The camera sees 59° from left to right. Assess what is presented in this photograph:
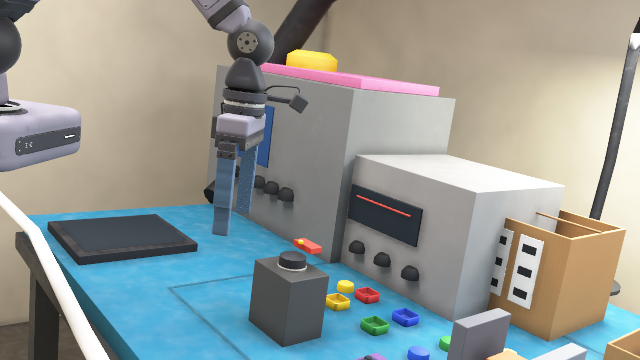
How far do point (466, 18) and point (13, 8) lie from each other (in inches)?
76.97

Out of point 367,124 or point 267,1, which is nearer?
point 367,124

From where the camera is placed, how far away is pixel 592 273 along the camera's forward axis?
137.7cm

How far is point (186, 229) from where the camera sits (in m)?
1.77

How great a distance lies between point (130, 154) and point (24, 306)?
80.0 cm

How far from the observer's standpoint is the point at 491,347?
107.5cm

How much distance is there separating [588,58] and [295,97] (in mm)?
1557

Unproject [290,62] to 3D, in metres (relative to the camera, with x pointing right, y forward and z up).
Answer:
(-0.102, 1.969, 0.405)

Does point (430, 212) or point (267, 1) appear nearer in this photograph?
point (430, 212)

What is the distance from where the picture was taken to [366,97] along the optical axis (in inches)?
61.77

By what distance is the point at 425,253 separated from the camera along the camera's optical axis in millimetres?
1410

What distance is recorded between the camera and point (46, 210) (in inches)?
96.46

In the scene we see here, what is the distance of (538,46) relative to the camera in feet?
7.14

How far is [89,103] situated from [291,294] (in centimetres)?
172.7

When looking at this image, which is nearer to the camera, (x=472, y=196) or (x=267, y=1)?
(x=472, y=196)

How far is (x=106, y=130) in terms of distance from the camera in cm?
252.8

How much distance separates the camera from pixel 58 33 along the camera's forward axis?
2.31m

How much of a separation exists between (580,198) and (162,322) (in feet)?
5.15

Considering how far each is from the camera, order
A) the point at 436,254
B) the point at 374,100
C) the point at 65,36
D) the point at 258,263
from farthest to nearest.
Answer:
the point at 65,36 > the point at 374,100 > the point at 436,254 > the point at 258,263

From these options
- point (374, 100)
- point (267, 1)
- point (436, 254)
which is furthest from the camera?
point (267, 1)

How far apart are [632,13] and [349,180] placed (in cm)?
115.7

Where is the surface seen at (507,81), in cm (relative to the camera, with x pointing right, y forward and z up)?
(75.1, 228.5, 39.4)

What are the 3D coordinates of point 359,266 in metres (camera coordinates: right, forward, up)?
(0.111, 1.597, -0.242)
